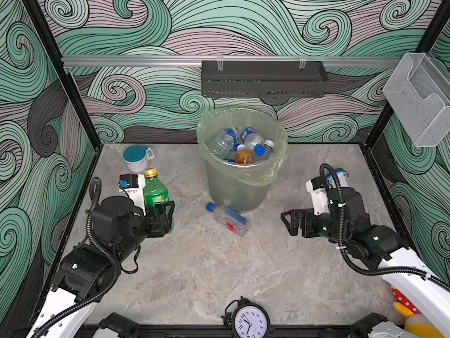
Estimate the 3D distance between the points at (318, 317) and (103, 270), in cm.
62.2
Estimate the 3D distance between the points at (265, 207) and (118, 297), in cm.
55.3
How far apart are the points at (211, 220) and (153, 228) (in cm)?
40.8
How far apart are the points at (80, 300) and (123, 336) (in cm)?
26.2
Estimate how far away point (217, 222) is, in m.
0.975
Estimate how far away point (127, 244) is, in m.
0.540
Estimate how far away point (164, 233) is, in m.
0.613
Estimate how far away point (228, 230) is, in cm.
97.0
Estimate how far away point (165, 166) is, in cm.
116.3
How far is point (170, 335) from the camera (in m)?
0.781
